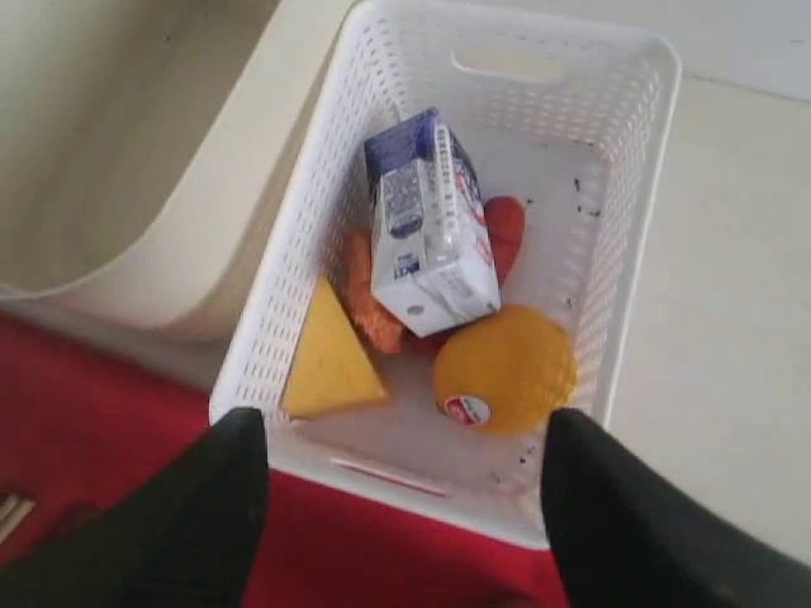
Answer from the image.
The lemon right of the gripper?
Answer:
Yes
Looking down the gripper's axis, how far ahead of the tips is the lemon? A rough figure will do. Write numbers in words.
Answer:
Thirteen centimetres
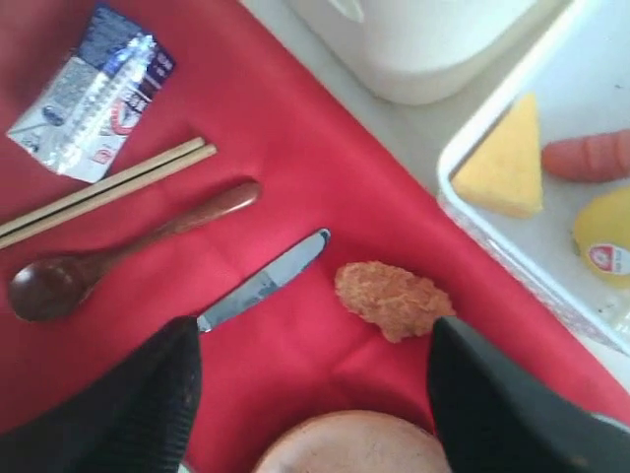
The red sausage right of the gripper?
Answer:
Yes
Looking down the gripper's axis, how far ahead of the tips is the red sausage? A rough figure will do. Write numbers in words.
Answer:
Seventeen centimetres
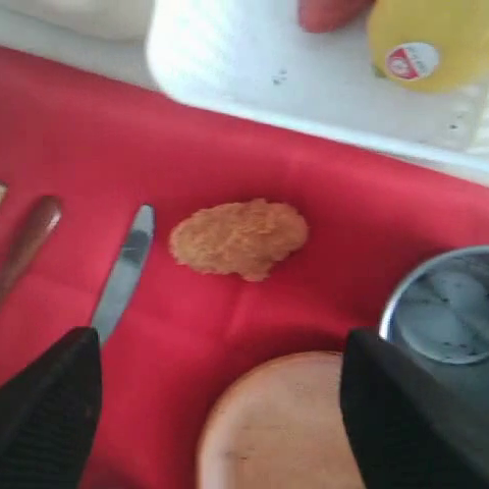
The metal knife right of the gripper?
Answer:
No
Looking down the gripper's axis, how far ahead of the tips is the lemon? A rough figure will do. Write numbers in words.
Answer:
Eleven centimetres
